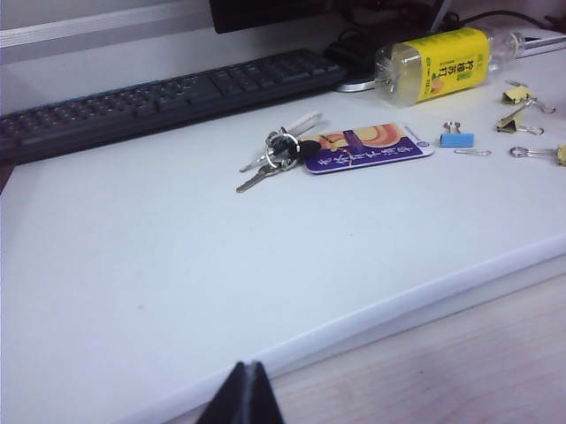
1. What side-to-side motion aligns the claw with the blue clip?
14.8 cm right to line up with the blue clip.
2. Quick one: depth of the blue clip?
34.7 cm.
